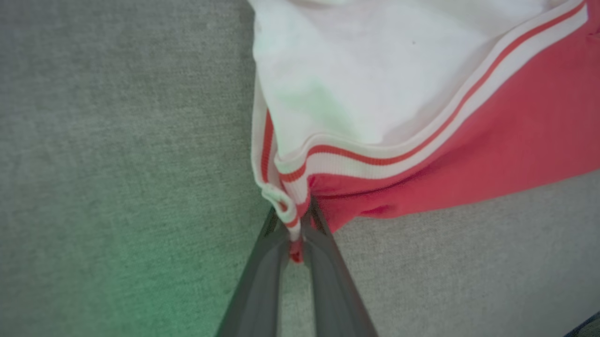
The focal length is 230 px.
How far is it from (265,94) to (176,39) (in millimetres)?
39

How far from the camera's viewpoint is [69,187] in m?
0.080

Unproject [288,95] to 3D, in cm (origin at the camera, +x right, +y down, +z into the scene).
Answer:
(-0.4, -2.5, 8.7)

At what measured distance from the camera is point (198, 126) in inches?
3.51

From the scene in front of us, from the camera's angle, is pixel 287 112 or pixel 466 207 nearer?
pixel 287 112

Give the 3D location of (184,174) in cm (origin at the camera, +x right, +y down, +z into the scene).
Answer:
(-4.5, 0.5, 9.0)

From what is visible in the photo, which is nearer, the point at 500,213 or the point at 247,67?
the point at 247,67

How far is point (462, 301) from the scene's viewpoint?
143 mm

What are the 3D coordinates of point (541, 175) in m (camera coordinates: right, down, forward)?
(0.147, 0.008, 0.132)

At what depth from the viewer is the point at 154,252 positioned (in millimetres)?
90

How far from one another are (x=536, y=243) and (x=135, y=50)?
0.254 metres

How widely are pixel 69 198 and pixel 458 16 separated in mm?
180

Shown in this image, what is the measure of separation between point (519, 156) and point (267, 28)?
149mm

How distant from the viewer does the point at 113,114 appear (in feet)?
0.269

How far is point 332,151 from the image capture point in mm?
96

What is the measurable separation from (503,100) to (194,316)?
0.182 meters

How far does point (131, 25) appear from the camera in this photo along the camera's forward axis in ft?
0.265

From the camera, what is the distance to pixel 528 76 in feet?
0.386

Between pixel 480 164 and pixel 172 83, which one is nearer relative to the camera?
pixel 172 83

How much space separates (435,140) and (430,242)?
0.061 metres

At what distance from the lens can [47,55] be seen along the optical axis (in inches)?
2.96
